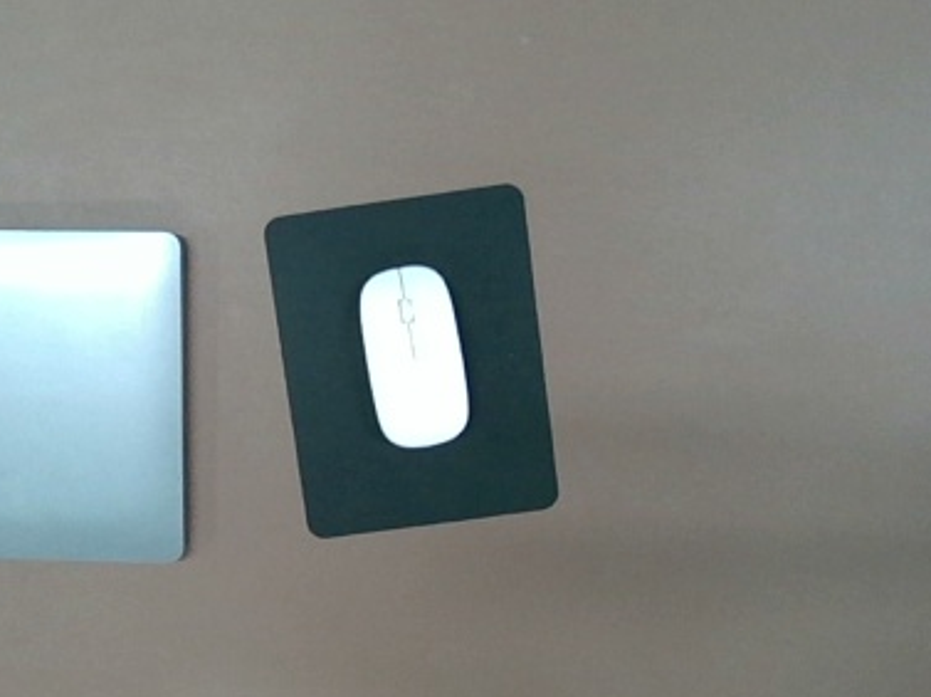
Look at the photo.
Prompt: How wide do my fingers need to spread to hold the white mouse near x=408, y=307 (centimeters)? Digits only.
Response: 6.0

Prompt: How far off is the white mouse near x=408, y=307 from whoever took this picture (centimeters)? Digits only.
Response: 59.2

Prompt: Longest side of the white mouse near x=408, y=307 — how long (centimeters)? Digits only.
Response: 11.4

